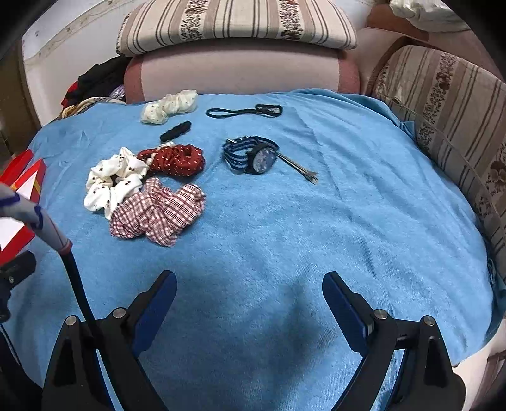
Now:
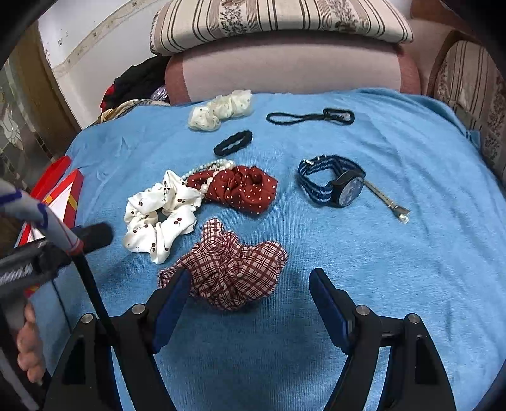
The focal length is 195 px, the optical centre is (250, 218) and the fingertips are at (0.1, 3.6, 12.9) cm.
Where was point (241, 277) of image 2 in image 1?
[168, 205]
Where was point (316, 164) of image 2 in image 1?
[238, 143]
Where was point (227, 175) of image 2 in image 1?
[167, 150]
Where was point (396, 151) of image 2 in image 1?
[313, 133]
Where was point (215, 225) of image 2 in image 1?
[155, 180]
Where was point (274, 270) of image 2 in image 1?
[191, 200]
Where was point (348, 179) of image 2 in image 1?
[258, 148]
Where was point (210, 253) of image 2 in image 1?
[148, 194]
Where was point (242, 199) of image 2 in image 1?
[176, 165]
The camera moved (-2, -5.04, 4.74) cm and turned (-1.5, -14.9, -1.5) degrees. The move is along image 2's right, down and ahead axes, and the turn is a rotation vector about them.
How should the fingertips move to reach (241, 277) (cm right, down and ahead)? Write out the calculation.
Same point in image 1: (168, 205)
Lens distortion: small
Corrected for the turn = (168, 205) rotated by (1.5, 14.9, 1.5) degrees = (223, 200)
Parallax in y = 200 - 277 = -77 px
Pixels from centre = 200 - 218 = -18 px
Depth = (focal length · move down - pixels from centre · move ahead) / parallax = (195 · (-5.04) - (-18) · 4.74) / (-77) = (-982.8 - (-85.32)) / (-77) = -897.48 / (-77) = 11.7 cm
Right of the camera ≈ -0.5 cm
Down from the camera ≈ 3.7 cm
Offset = (right, down, depth) - fingertips = (-0.5, 3.7, 11.7) - (0.1, 3.6, 12.9) = (-0.6, 0.1, -1.2) cm
If I closed now, would that point be between the fingertips? yes
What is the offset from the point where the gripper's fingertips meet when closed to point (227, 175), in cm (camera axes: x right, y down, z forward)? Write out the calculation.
Same point in image 1: (167, 150)
Lens distortion: too large to triangulate
Estimated depth ≈ 18.3 cm
Right of the camera = (x - centre x) · depth / focal length = (227 - 250) · 18.3 / 195 = -2.2 cm
Down from the camera = (y - centre y) · depth / focal length = (175 - 218) · 18.3 / 195 = -4.0 cm
Offset = (right, down, depth) - fingertips = (-2.2, -4.0, 18.3) - (0.1, 3.6, 12.9) = (-2.3, -7.6, 5.4) cm
If I closed now, would that point be between the fingertips? no
